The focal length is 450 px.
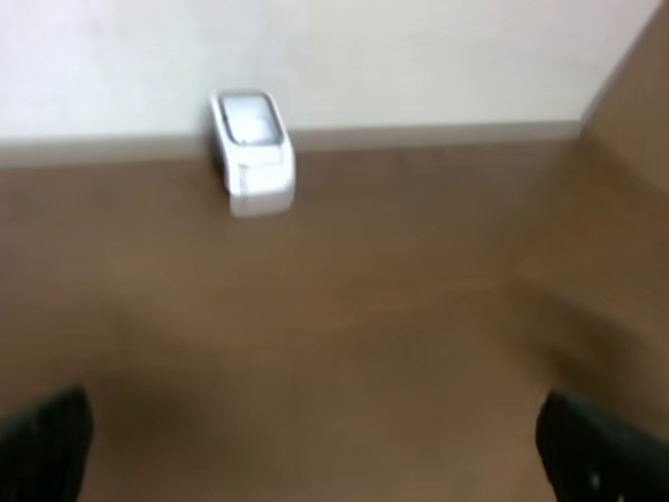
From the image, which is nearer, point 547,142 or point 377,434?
point 377,434

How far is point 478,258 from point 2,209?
1.943 ft

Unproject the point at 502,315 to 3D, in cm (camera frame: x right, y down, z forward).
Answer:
(20.8, 8.1, 57.0)

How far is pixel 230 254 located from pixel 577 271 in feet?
1.645

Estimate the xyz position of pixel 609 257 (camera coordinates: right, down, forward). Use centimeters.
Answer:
(43.1, 1.0, 72.5)

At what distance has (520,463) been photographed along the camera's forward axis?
0.430 metres

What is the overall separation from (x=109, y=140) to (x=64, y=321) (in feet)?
0.877

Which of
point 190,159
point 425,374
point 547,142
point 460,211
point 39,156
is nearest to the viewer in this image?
point 425,374

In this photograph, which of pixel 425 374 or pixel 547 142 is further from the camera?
pixel 547 142

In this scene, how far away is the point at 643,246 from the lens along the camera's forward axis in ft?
2.544

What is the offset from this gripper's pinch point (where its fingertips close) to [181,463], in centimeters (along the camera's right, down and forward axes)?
(-11.7, 13.5, 25.8)

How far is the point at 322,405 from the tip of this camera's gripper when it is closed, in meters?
0.344

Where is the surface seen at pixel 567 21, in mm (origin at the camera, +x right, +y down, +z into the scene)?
(406, -400, 799)

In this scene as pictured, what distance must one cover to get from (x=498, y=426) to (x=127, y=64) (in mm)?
568

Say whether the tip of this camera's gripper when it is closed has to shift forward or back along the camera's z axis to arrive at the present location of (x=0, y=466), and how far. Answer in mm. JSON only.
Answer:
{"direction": "back", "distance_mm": 28}

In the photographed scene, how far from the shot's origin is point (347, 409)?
0.425 meters

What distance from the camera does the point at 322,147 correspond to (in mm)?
744

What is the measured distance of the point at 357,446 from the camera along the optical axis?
401mm

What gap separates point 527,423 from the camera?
46.6cm

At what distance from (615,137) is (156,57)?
2.995ft

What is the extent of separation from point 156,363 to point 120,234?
0.570 ft

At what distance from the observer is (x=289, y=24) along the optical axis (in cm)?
57.7

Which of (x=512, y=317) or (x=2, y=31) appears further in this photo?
(x=512, y=317)

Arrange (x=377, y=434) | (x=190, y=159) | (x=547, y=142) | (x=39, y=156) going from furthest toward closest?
(x=547, y=142), (x=190, y=159), (x=39, y=156), (x=377, y=434)

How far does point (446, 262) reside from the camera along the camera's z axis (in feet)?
2.024

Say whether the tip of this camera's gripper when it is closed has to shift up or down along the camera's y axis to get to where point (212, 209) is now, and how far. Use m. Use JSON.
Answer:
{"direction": "up", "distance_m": 0.086}

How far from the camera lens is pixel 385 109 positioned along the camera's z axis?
0.754 meters
